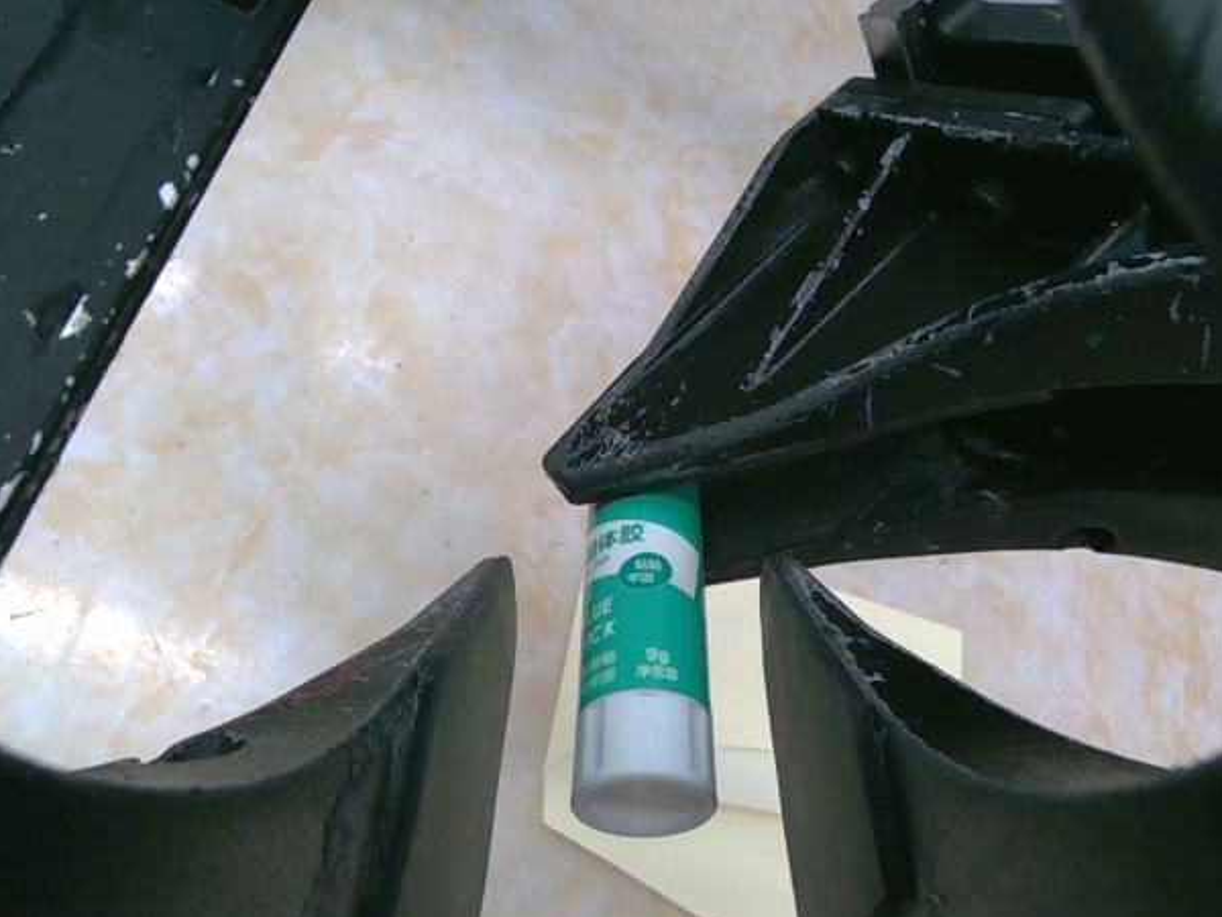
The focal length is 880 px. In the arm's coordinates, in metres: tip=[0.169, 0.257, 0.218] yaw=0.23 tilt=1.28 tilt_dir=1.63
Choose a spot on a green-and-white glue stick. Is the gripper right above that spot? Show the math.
Green-and-white glue stick: at (638, 681)
Going straight down, the gripper lands at: (639, 581)
Error right in the image: about -0.013 m
Error up in the image: about -0.020 m
Image right, in the arm's axes = (cos(yaw), sin(yaw)) = (cos(0.23), sin(0.23)) = (0.974, 0.228)
Image up, in the arm's axes = (-sin(yaw), cos(yaw)) = (-0.228, 0.974)
Move = error right * image right + error up * image up = -0.013 * (0.974, 0.228) + (-0.020) * (-0.228, 0.974) = (-0.008, -0.022) m
Goal = tip + move = (0.169, 0.257) + (-0.008, -0.022) = (0.161, 0.235) m
Distance to move = sqrt((-0.008)^2 + (-0.022)^2) = 0.023 m
Lined up (within 0.02 m)? 0.023 >= 0.02, so no
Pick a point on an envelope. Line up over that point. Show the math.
Envelope: at (742, 669)
Going straight down, the gripper lands at: (639, 581)
Error right in the image: about 0.169 m
Error up in the image: about 0.020 m, after correcting for the viewing angle (in raw pixels, the point is below the landing spot)
Image right, in the arm's axes = (cos(yaw), sin(yaw)) = (cos(0.23), sin(0.23)) = (0.974, 0.228)
Image up, in the arm's axes = (-sin(yaw), cos(yaw)) = (-0.228, 0.974)
Move = error right * image right + error up * image up = 0.169 * (0.974, 0.228) + 0.020 * (-0.228, 0.974) = (0.160, 0.058) m
Goal = tip + move = (0.169, 0.257) + (0.160, 0.058) = (0.329, 0.315) m
Distance to move = sqrt(0.160^2 + 0.058^2) = 0.170 m
Lined up to begin with (within 0.02 m)? 0.170 >= 0.02, so no
